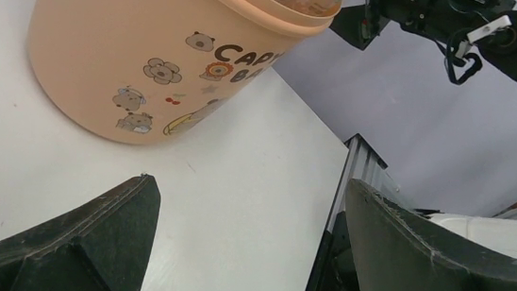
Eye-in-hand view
Question: Quick one: fingertip distance to the bin at column 156, row 34? Use millimetres.
Answer: 192

